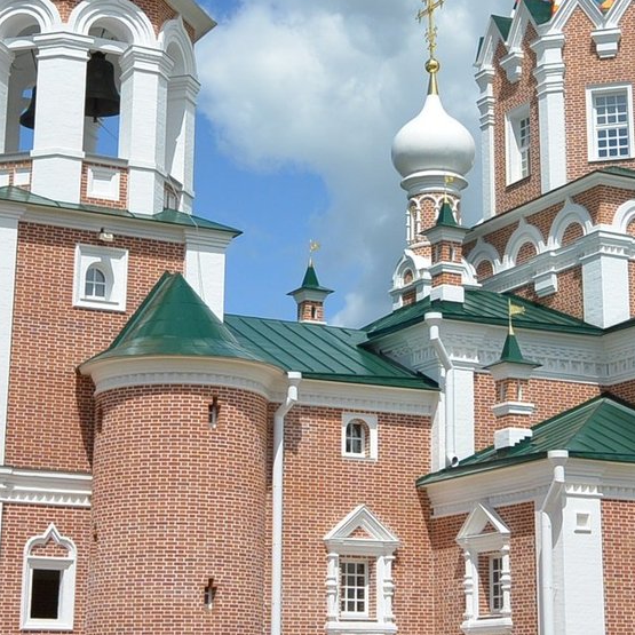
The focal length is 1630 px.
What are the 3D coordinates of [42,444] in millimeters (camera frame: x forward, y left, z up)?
(23176, 3851, -1772)

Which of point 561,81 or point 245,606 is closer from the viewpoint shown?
point 245,606

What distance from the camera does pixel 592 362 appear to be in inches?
1067

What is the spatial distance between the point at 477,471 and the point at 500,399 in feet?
4.84

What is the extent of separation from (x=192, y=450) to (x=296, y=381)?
262 cm

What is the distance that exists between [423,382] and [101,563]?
6165 millimetres

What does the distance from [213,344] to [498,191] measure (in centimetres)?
962

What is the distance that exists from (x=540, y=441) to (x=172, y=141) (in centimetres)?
752

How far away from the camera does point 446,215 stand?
29.1 m

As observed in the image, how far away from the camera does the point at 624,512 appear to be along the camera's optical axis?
23049mm

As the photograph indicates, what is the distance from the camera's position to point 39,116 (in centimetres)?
2443

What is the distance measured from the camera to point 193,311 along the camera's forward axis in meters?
23.3

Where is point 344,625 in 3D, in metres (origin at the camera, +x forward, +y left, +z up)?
(24.15, -0.41, -4.49)

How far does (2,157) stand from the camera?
24511 millimetres

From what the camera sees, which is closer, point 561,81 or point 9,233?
point 9,233

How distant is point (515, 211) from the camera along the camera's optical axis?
29625 millimetres

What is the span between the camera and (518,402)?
81.1 ft

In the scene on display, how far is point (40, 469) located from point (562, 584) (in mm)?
7383

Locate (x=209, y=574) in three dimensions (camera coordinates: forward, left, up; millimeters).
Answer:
(22058, 1429, -3423)

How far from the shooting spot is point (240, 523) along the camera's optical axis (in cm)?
2255
